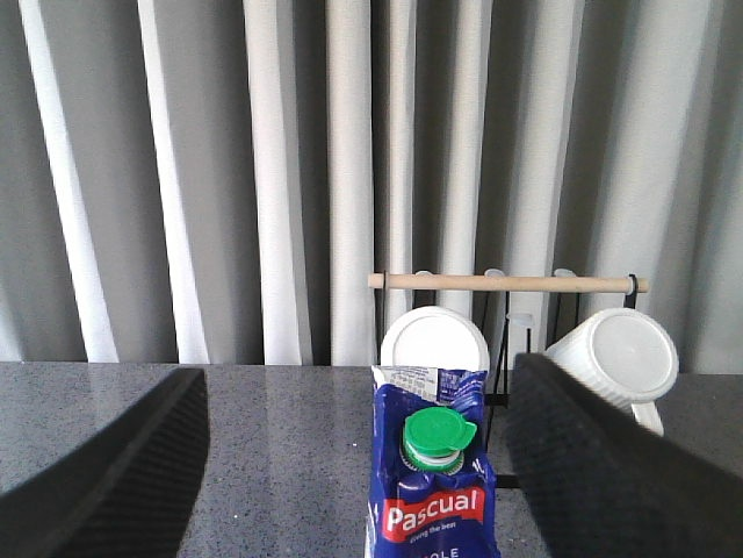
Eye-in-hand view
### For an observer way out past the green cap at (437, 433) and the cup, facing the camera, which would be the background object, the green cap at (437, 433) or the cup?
the green cap

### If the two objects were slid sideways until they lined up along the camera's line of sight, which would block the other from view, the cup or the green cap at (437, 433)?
the green cap

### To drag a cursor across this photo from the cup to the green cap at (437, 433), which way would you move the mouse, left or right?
left

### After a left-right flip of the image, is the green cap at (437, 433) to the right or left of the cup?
right

